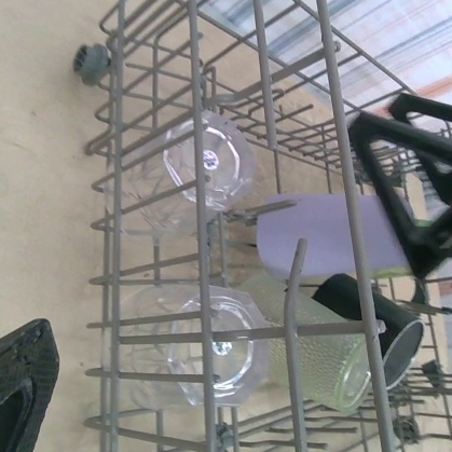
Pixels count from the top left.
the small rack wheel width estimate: 1.2 inches
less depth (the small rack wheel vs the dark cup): the small rack wheel
